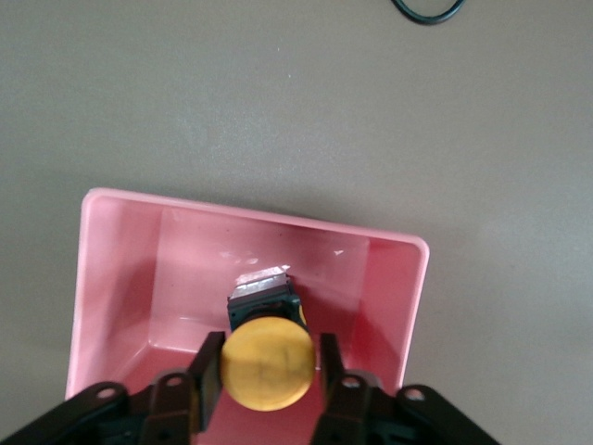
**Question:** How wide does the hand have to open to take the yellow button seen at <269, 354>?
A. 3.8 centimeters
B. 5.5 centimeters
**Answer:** A

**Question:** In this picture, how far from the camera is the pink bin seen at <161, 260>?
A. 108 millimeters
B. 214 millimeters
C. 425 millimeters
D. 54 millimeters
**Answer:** B

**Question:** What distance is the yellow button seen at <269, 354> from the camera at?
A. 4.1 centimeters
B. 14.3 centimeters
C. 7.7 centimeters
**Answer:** B

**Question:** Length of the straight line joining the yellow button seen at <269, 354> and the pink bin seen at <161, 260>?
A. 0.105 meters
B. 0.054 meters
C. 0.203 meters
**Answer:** A

